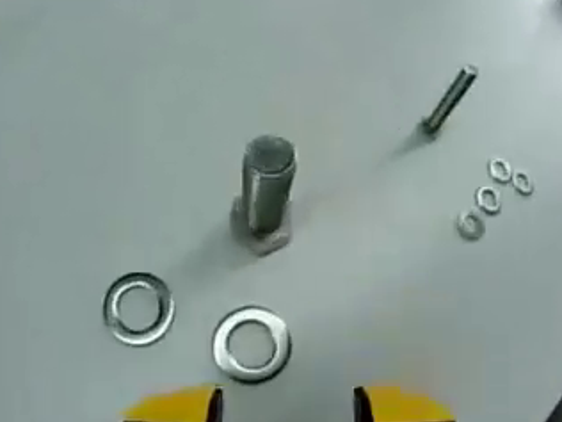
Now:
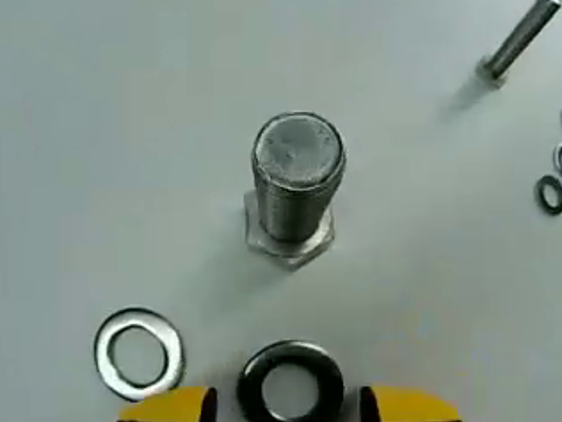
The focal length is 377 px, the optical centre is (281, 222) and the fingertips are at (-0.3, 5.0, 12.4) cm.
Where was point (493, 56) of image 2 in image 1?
[431, 115]
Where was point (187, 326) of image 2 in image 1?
[178, 291]
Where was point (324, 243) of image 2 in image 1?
[286, 236]
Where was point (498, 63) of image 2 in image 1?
[434, 120]
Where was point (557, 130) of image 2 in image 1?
[482, 176]
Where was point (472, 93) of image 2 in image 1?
[412, 142]
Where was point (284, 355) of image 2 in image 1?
[249, 318]
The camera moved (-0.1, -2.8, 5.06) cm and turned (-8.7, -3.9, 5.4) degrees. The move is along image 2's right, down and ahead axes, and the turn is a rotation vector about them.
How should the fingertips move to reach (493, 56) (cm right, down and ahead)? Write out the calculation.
In image 1: (431, 115)
Lens distortion: too large to triangulate
Estimated depth ~ 14.5 cm
Right of the camera ~ 10.0 cm
Down from the camera ~ -7.8 cm
Offset = (right, down, depth) - fingertips = (10.0, -7.8, 14.5) - (-0.3, 5.0, 12.4) = (10.3, -12.8, 2.1) cm
Would the fingertips close on that exact spot? no
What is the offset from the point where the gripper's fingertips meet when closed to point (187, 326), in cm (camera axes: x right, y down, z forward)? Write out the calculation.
In image 1: (178, 291)
Lens distortion: small
Without the rotation = (178, 291) rotated by (8.7, 3.9, -5.4) degrees = (211, 240)
Disparity in y = 240 - 326 = -86 px
Pixels from centre = 240 - 222 = 18 px
Depth = (focal length * move down - pixels from centre * move ahead) / disparity = (377 * (-2.8) - 18 * 5.06) / (-86) = (-1055.6 - 91.08) / (-86) = -1146.68 / (-86) = 13.3 cm
Right of the camera ~ -3.5 cm
Down from the camera ~ 3.9 cm
Offset = (right, down, depth) - fingertips = (-3.5, 3.9, 13.3) - (-0.3, 5.0, 12.4) = (-3.2, -1.1, 0.9) cm
Would the fingertips close on that exact spot? maybe
